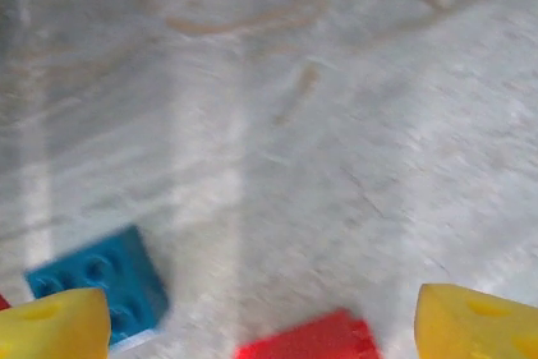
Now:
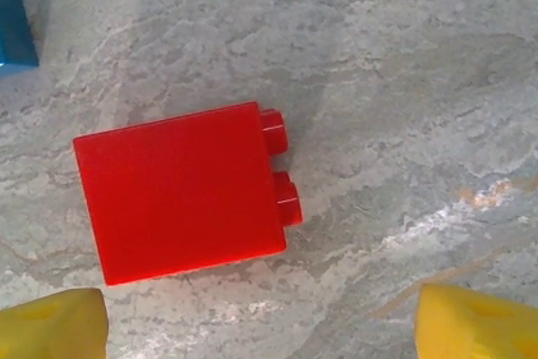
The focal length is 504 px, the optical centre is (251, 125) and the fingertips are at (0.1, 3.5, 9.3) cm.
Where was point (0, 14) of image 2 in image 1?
[143, 286]
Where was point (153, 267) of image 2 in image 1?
out of view
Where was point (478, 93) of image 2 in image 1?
[528, 267]
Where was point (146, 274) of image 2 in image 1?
out of view
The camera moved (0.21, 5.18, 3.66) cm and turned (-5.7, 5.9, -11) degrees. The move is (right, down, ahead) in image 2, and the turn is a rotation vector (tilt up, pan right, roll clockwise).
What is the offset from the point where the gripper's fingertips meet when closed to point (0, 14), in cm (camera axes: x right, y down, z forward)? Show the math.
Same point in image 1: (143, 286)
Lens distortion: small
Without the rotation = (143, 286) rotated by (5.7, -5.9, 11) degrees = (66, 208)
Shift in y = 208 - 14 = 194 px
Pixels from centre = 208 - 125 = 83 px
Depth = (focal length * move down - pixels from centre * move ahead) / shift = (504 * 5.18 - 83 * 3.66) / 194 = (2610.72 - 303.78) / 194 = 2306.94 / 194 = 11.9 cm
Right of the camera = (x - centre x) * depth / focal length = (0 - 251) * 11.9 / 504 = -5.9 cm
Down from the camera = (y - centre y) * depth / focal length = (14 - 125) * 11.9 / 504 = -2.6 cm
From the fingertips = (right, down, depth) - fingertips = (-5.9, -2.6, 11.9) - (0.1, 3.5, 9.3) = (-6.0, -6.1, 2.6) cm
Would closing now pinch that exact spot? no
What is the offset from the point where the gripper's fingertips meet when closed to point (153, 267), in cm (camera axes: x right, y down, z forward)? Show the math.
Same point in image 1: out of view, so can't triangulate
Depth ~ 10.5 cm
Right of the camera = (x - centre x) * depth / focal length = (153 - 251) * 10.5 / 504 = -2.0 cm
Down from the camera = (y - centre y) * depth / focal length = (267 - 125) * 10.5 / 504 = 3.0 cm
From the fingertips = (right, down, depth) - fingertips = (-2.0, 3.0, 10.5) - (0.1, 3.5, 9.3) = (-2.1, -0.5, 1.2) cm
Would closing now pinch that exact spot? maybe
